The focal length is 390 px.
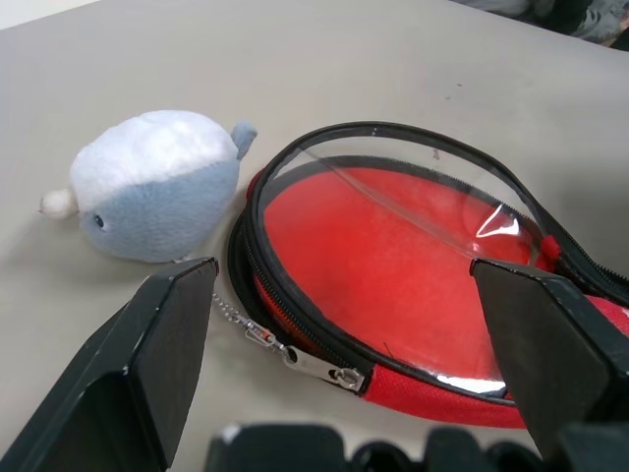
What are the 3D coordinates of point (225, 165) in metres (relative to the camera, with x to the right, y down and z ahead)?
(-0.042, -0.034, 0.184)

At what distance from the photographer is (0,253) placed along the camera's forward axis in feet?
0.591

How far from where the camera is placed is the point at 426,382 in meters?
0.138

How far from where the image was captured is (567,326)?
2.62 inches

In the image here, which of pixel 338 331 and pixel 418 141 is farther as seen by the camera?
pixel 418 141

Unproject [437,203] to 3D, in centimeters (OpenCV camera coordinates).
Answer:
(7.2, -2.0, 22.5)

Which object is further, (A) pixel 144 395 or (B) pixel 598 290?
(B) pixel 598 290

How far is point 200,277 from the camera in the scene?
9.2cm

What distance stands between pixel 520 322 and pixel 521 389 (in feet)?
0.045

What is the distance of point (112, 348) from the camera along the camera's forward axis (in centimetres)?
6.2

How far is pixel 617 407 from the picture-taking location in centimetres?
5.8

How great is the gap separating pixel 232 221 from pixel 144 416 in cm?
16.1

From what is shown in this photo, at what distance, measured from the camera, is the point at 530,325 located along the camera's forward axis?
0.077 meters

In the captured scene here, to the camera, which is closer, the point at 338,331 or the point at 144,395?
the point at 144,395

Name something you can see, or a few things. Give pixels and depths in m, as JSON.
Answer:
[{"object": "table tennis paddle", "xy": [388, 269], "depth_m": 0.181}]

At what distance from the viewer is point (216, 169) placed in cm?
18.0

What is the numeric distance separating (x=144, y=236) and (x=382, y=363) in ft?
0.369

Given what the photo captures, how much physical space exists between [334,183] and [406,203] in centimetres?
4.2
